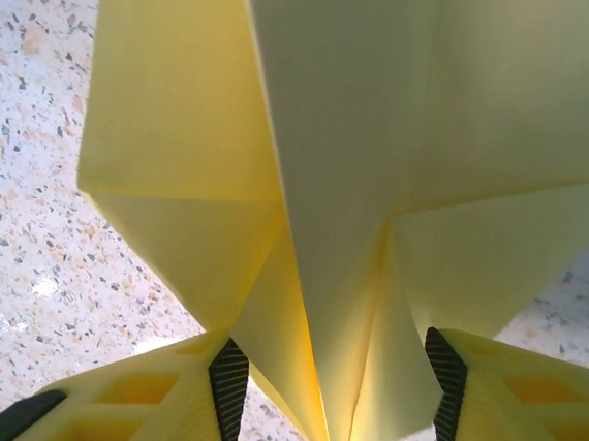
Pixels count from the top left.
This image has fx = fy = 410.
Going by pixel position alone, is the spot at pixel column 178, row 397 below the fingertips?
Yes.

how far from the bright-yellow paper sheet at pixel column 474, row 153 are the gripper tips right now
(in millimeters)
61 mm, roughly.

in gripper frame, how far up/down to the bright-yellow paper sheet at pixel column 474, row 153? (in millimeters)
Move 36 mm up.

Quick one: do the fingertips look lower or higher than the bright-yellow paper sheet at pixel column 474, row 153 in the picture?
The fingertips are lower in the picture.

